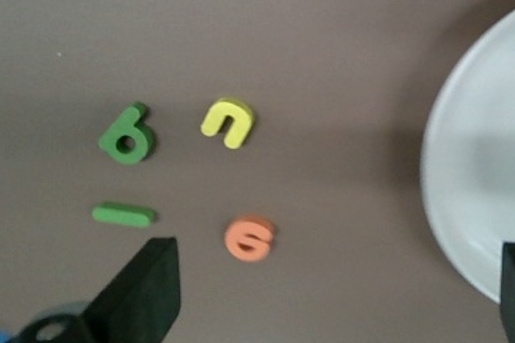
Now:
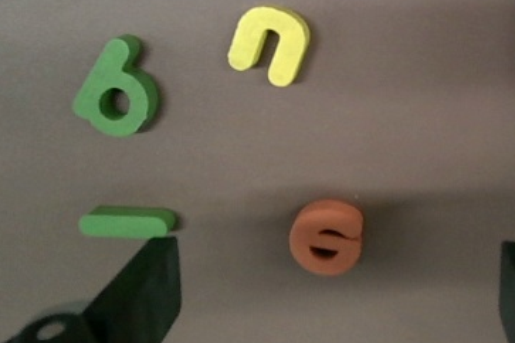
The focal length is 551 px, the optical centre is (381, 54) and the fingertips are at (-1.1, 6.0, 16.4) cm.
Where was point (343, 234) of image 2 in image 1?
[260, 238]
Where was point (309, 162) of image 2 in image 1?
[244, 192]
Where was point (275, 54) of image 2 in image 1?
[231, 130]
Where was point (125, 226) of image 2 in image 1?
[122, 217]
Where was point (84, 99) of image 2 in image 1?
[106, 139]
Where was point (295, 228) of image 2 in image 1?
[230, 230]
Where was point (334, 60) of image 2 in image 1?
[266, 136]
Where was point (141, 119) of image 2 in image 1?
[141, 155]
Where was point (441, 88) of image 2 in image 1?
[329, 164]
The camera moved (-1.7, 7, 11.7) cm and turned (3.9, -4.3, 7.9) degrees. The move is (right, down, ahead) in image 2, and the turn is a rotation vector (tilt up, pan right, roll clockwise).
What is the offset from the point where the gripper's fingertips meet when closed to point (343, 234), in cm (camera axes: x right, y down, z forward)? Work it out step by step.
Match in image 1: (260, 238)
Lens distortion: small
Without the rotation = (260, 238) rotated by (-3.9, 4.3, -7.9) degrees = (329, 291)
Disparity in y = 291 − 234 = 57 px
Pixels from centre = 291 − 54 = 237 px
Depth = (focal length × move down − pixels from centre × move ahead) / disparity = (551 × 7 − 237 × 11.7) / 57 = (3857 − 2772.9) / 57 = 1084.1 / 57 = 19.0 cm
Right of the camera = (x − centre x) × depth / focal length = (343 − 381) × 19.0 / 551 = -1.3 cm
Down from the camera = (y − centre y) × depth / focal length = (234 − 54) × 19.0 / 551 = 6.2 cm
From the fingertips = (right, down, depth) − fingertips = (-1.3, 6.2, 19.0) − (-1.1, 6.0, 16.4) = (-0.2, 0.2, 2.6) cm
Is that point where the fingertips would close? no
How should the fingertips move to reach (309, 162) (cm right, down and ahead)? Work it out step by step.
Match in image 1: (244, 192)
Lens distortion: small
Without the rotation = (244, 192) rotated by (-3.9, 4.3, -7.9) degrees = (308, 245)
Disparity in y = 245 − 162 = 83 px
Pixels from centre = 245 − 54 = 191 px
Depth = (focal length × move down − pixels from centre × move ahead) / disparity = (551 × 7 − 191 × 11.7) / 83 = (3857 − 2234.7) / 83 = 1622.3 / 83 = 19.5 cm
Right of the camera = (x − centre x) × depth / focal length = (309 − 381) × 19.5 / 551 = -2.5 cm
Down from the camera = (y − centre y) × depth / focal length = (162 − 54) × 19.5 / 551 = 3.8 cm
From the fingertips = (right, down, depth) − fingertips = (-2.5, 3.8, 19.5) − (-1.1, 6.0, 16.4) = (-1.4, -2.2, 3.1) cm
Is that point where the fingertips would close? no
